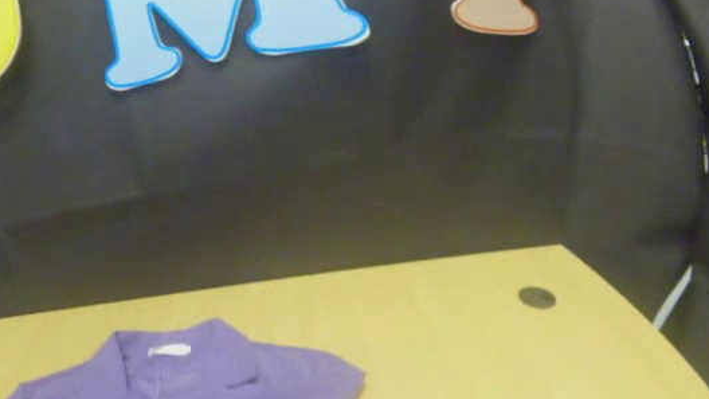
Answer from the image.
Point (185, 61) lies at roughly 20.7 in from the camera.
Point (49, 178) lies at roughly 21.0 in from the camera.
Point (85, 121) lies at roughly 20.8 in from the camera.
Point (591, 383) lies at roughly 15.0 in from the camera.
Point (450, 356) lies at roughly 17.3 in from the camera.
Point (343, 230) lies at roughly 24.7 in from the camera.
